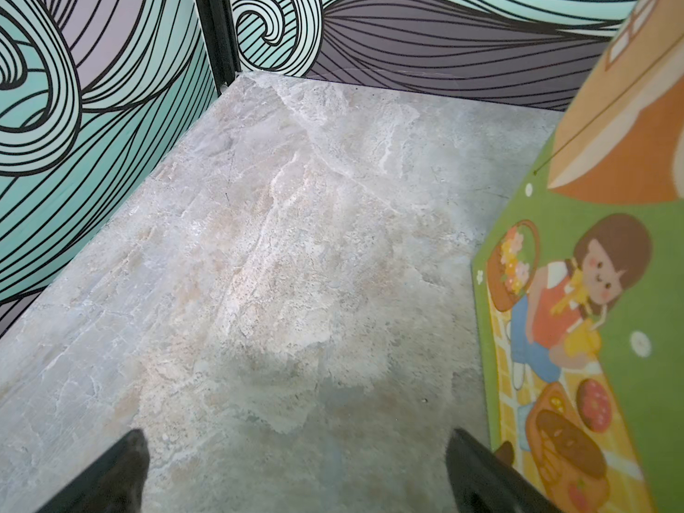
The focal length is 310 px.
Q: Tell me: the point at (x=537, y=500) or the point at (x=203, y=421), which is nearer the camera?
A: point at (x=537, y=500)
Q: How far off is the point at (x=537, y=500) from the point at (x=485, y=373)? Use centimetres. Leave out the unit.
A: 11.5
Q: Estimate the distance from the camera to the point at (x=485, y=373). Use centimetres. Leave out the unit.
A: 18.1
Q: If I drew a straight line from the point at (x=368, y=272) to the point at (x=203, y=421), how long would it be? Use centimetres. Leave out the unit.
A: 13.1
